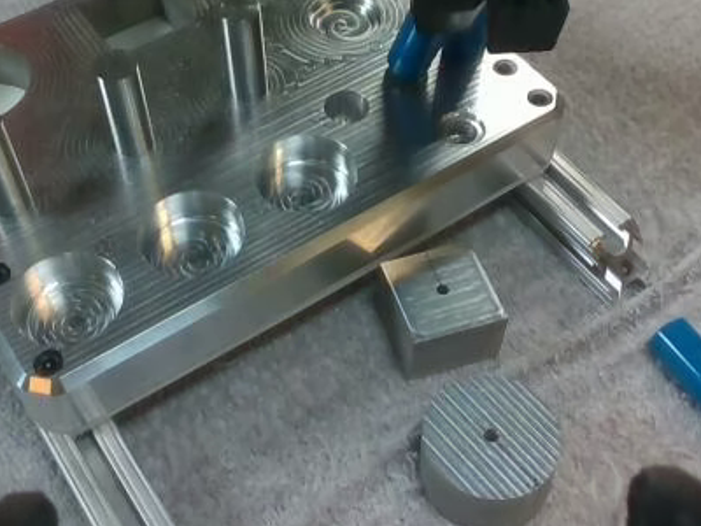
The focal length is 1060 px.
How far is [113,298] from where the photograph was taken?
1.268 feet

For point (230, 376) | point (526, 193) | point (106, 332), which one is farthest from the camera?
point (526, 193)

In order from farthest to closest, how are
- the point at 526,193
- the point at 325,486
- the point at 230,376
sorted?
the point at 526,193 → the point at 230,376 → the point at 325,486

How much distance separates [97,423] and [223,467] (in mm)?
52

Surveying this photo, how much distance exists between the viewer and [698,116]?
0.51m

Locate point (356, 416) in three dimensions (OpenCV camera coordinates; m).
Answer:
(0.002, 0.060, 0.421)

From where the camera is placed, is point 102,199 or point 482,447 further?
point 102,199

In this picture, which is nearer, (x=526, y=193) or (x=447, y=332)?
(x=447, y=332)

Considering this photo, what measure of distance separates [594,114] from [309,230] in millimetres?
182

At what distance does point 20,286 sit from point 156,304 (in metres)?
0.05

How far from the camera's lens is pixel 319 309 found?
45.0cm

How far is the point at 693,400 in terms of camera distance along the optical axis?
1.397 ft

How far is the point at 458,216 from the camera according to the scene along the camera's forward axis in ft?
1.48

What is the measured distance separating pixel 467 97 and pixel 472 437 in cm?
14.3

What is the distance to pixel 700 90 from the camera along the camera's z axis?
0.53 metres

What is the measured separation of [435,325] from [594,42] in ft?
0.69

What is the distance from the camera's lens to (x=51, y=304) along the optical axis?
38.6cm

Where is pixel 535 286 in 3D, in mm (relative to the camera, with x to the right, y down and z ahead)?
(78, 10, 458)

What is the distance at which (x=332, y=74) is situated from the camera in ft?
1.48

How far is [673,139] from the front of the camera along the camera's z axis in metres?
0.51

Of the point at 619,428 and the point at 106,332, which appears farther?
the point at 619,428

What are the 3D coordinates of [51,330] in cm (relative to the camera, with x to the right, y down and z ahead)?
(-10.7, 2.4, 37.9)

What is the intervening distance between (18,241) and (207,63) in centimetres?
11.5
